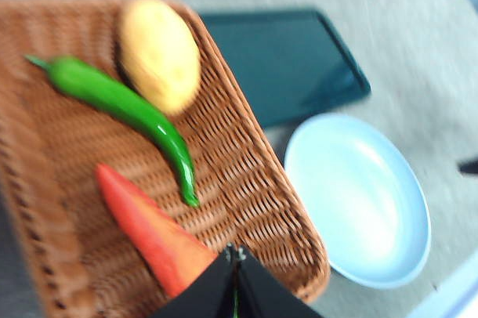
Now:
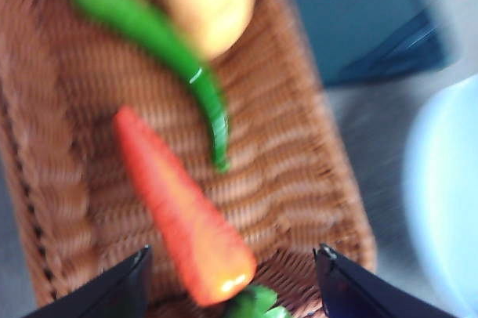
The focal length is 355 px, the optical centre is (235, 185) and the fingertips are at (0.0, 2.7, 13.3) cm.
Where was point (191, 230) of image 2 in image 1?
[174, 253]
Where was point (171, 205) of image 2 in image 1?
[154, 237]
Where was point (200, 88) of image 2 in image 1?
[166, 141]
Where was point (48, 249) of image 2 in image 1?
[58, 283]
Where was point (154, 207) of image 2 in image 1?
[139, 241]
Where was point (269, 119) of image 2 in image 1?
[225, 159]
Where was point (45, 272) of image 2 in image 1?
[57, 303]
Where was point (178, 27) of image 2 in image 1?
[142, 95]
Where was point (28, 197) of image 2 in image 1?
[37, 241]
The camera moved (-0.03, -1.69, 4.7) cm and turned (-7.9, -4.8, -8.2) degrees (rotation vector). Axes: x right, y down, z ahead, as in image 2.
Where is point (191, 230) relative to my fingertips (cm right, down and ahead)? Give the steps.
Same point in image 1: (174, 253)
Lens distortion: small
Without the rotation = (174, 253) rotated by (7.9, 4.8, 8.2) degrees = (200, 196)
Parallax in y = 196 - 230 = -34 px
Pixels from centre = 196 - 185 = 11 px
Depth = (focal length * move down - pixels from centre * move ahead) / parallax = (355 * (-1.69) - 11 * 4.7) / (-34) = (-599.95 - 51.7) / (-34) = -651.65 / (-34) = 19.2 cm
Right of the camera = (x - centre x) * depth / focal length = (191 - 235) * 19.2 / 355 = -2.4 cm
Down from the camera = (y - centre y) * depth / focal length = (230 - 185) * 19.2 / 355 = 2.4 cm
Offset = (right, down, depth) - fingertips = (-2.4, 2.4, 19.2) - (0.0, 2.7, 13.3) = (-2.4, -0.3, 5.9) cm
Between the fingers? no
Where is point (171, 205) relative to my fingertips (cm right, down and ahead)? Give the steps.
Same point in image 1: (154, 237)
Lens distortion: small
Without the rotation = (154, 237) rotated by (7.9, 4.8, 8.2) degrees = (182, 178)
Parallax in y = 178 - 205 = -27 px
Pixels from centre = 178 - 185 = -7 px
Depth = (focal length * move down - pixels from centre * move ahead) / parallax = (355 * (-1.69) - (-7) * 4.7) / (-27) = (-599.95 - (-32.9)) / (-27) = -567.05 / (-27) = 21.0 cm
Right of the camera = (x - centre x) * depth / focal length = (171 - 235) * 21.0 / 355 = -3.8 cm
Down from the camera = (y - centre y) * depth / focal length = (205 - 185) * 21.0 / 355 = 1.2 cm
Offset = (right, down, depth) - fingertips = (-3.8, 1.2, 21.0) - (0.0, 2.7, 13.3) = (-3.8, -1.5, 7.7) cm
Between the fingers? no
